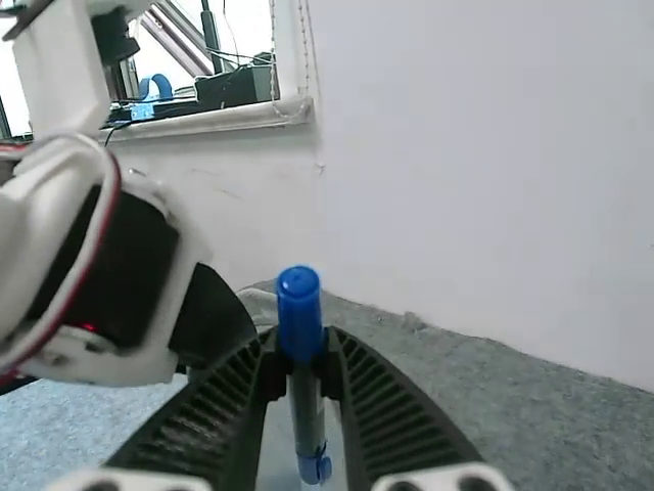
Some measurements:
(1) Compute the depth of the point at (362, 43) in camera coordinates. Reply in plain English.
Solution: Along the camera's viewing axis, the point at (362, 43) is 50.5 centimetres out.
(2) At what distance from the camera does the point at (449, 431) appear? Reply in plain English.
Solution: As far as I can tell, the point at (449, 431) is 8.6 centimetres from the camera.
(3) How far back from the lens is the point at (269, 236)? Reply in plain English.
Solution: The distance from the camera to the point at (269, 236) comes out to 73.7 centimetres.
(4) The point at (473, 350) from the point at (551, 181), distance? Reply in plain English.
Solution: Straight-line distance, the point at (473, 350) to the point at (551, 181): 18.2 centimetres.
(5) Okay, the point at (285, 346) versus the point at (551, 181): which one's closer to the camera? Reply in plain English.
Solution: From the camera's viewpoint, the closer of the point at (285, 346) and the point at (551, 181) is the point at (285, 346).
